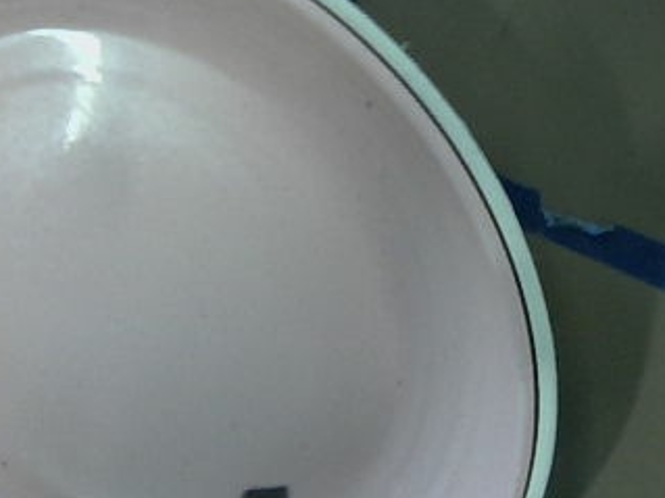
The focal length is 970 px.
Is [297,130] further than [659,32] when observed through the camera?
Yes

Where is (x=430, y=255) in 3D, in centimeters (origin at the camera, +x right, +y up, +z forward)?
(2.1, -0.1, 20.5)

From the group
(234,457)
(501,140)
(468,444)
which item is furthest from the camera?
(234,457)

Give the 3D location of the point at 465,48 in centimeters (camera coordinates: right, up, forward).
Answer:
(2.7, 4.1, 19.2)

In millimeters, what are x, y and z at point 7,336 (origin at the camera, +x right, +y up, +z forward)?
(-84, -22, 260)

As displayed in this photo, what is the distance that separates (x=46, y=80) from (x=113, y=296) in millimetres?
56

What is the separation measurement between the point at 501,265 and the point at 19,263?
128mm

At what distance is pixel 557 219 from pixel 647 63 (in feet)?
0.126

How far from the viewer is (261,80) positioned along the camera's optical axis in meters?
0.201

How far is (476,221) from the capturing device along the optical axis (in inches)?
7.16

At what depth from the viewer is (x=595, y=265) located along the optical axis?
204mm

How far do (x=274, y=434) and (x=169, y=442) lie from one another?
0.100 ft

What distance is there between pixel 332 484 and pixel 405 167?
9.3 cm

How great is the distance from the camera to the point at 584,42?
184mm

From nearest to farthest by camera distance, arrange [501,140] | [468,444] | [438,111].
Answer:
[438,111]
[501,140]
[468,444]

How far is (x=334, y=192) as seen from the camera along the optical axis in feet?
0.686

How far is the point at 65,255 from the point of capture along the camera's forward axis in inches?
9.61

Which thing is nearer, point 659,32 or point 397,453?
point 659,32

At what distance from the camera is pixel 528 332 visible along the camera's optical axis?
0.189 m

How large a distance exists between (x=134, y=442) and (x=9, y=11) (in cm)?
11.6

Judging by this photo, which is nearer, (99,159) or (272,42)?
(272,42)

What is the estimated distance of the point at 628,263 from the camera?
0.201m

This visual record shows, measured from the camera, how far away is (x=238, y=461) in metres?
0.254
